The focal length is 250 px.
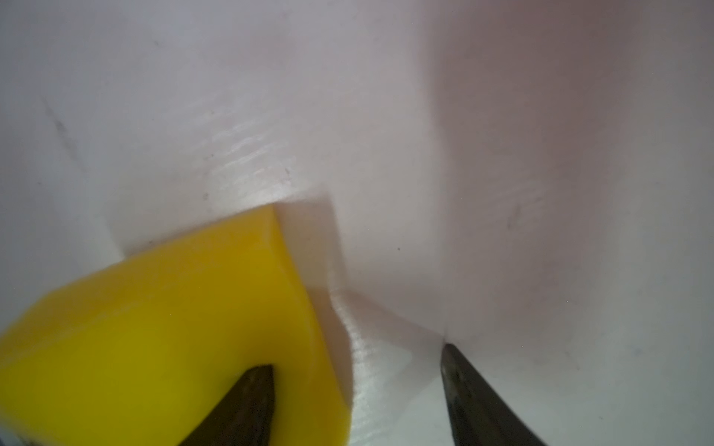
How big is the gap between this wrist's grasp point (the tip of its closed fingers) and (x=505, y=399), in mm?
62

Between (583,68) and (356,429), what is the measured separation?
5.71 inches

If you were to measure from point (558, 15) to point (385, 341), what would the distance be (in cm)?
11.1

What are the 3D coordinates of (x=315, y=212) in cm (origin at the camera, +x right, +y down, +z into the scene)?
(-1.5, -0.2, 8.4)

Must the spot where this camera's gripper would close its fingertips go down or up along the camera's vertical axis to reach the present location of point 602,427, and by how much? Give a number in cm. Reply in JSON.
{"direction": "down", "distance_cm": 2.9}

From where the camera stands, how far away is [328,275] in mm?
90

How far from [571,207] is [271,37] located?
10.6 centimetres

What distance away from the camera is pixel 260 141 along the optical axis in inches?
3.08

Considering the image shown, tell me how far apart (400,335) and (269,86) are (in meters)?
0.09

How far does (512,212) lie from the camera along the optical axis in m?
0.08

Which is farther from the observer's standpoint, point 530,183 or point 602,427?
point 602,427

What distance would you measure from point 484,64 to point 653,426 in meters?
0.15

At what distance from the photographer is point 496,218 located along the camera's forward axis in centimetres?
8.4

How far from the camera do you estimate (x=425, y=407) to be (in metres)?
0.10

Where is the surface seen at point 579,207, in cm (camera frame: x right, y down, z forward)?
(7.3, -0.4, 8.3)

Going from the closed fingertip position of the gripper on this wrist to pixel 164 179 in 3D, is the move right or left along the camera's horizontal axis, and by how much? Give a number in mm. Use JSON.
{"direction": "left", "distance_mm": 63}

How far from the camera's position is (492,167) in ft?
0.26

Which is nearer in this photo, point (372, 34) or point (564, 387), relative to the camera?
point (372, 34)

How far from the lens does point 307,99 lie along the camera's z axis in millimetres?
75

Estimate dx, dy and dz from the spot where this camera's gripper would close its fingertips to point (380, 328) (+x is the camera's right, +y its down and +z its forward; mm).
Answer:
(9, -12, 0)

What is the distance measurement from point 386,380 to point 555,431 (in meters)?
0.07

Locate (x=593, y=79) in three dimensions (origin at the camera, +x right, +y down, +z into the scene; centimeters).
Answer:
(7.0, -3.9, 7.4)

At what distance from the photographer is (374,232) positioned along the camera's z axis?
8.6 centimetres

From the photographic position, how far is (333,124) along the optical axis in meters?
0.08
